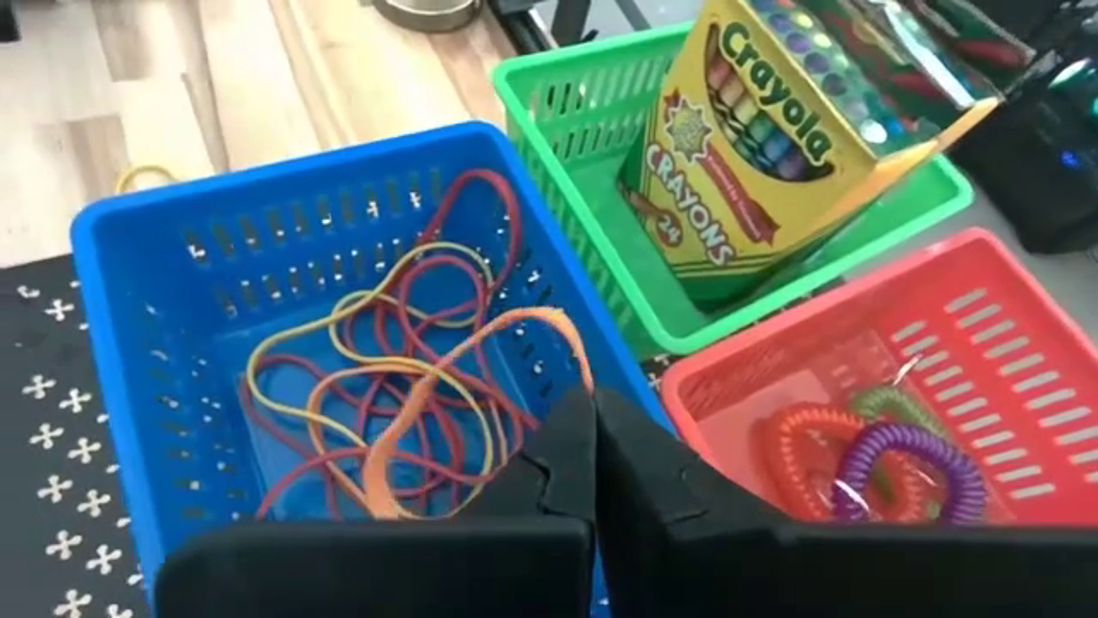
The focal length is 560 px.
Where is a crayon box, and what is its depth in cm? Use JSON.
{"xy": [776, 143], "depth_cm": 16.2}
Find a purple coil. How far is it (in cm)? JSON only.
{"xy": [886, 436], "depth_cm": 18.3}
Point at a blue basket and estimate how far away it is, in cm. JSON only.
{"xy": [218, 258], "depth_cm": 15.5}
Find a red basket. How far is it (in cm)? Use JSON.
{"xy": [951, 309], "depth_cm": 21.1}
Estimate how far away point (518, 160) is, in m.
0.164
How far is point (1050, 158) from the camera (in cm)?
172.5
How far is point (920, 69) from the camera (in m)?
0.139
